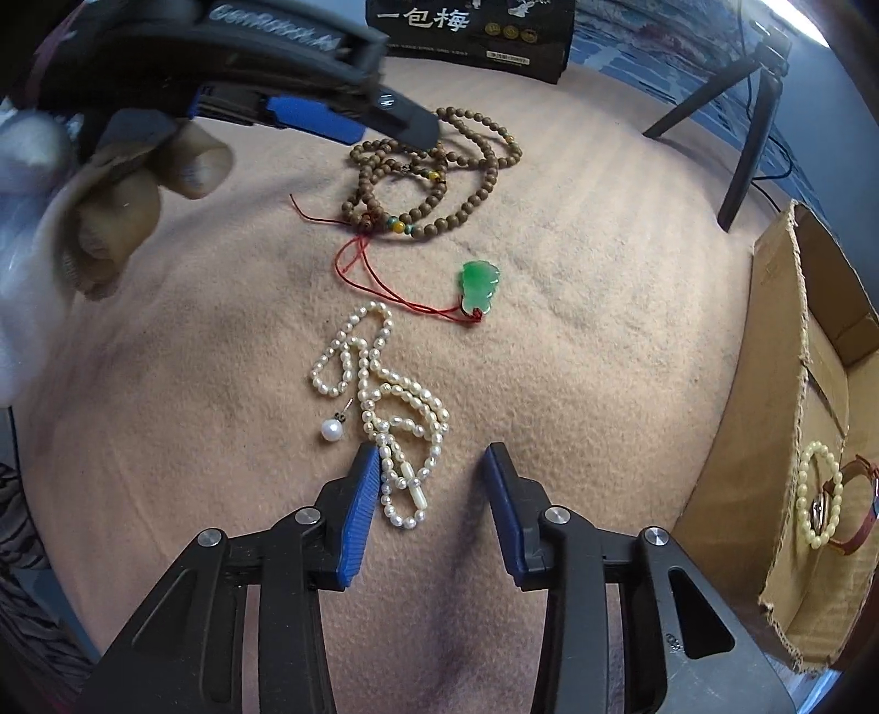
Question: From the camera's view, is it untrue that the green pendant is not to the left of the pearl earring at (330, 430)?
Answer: no

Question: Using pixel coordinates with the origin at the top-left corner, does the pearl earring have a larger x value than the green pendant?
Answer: no

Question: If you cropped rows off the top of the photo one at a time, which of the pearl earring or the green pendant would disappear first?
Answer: the green pendant

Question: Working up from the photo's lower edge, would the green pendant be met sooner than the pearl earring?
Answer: no

